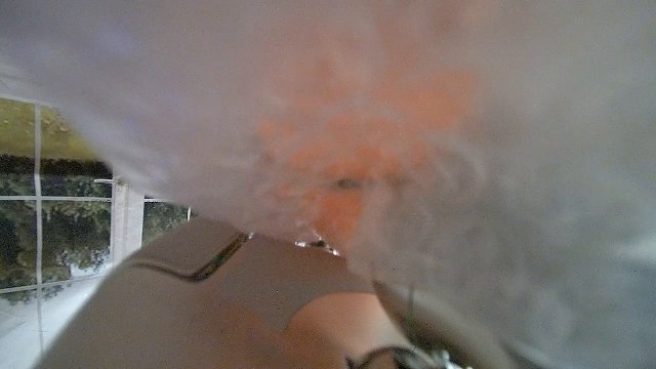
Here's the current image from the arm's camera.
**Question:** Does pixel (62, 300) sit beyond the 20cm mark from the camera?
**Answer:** yes

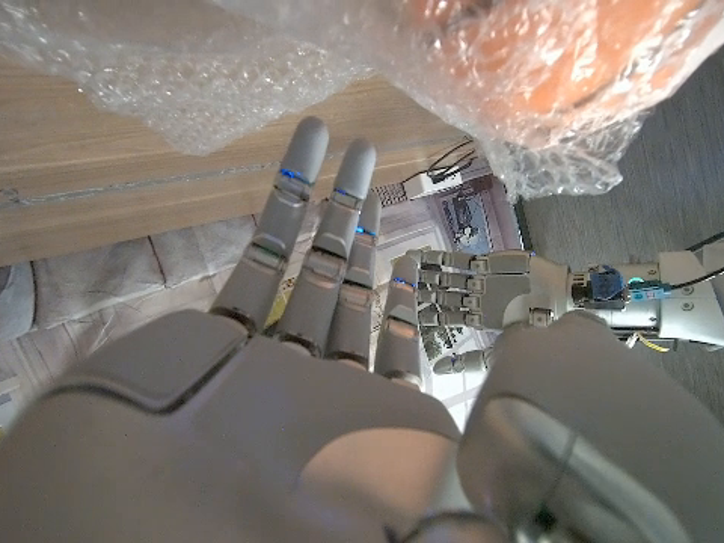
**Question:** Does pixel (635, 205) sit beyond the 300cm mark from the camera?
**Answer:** no

